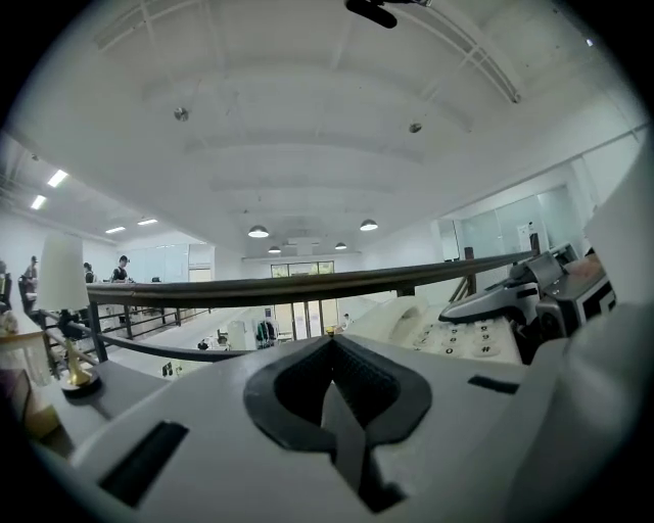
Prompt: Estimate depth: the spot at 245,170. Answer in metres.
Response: 3.2 m

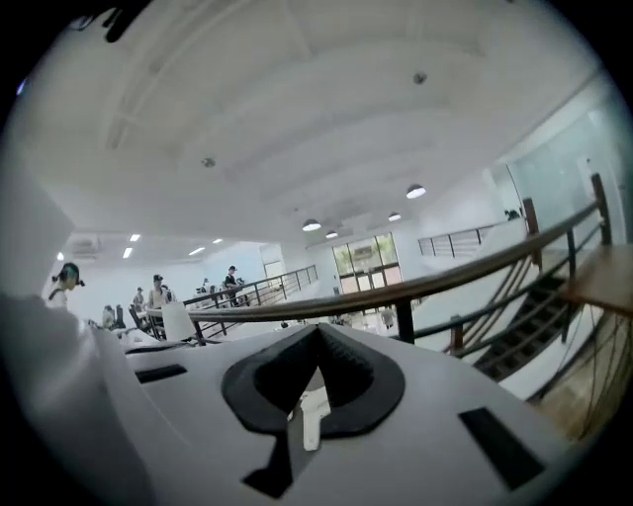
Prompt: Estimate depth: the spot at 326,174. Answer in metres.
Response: 4.2 m

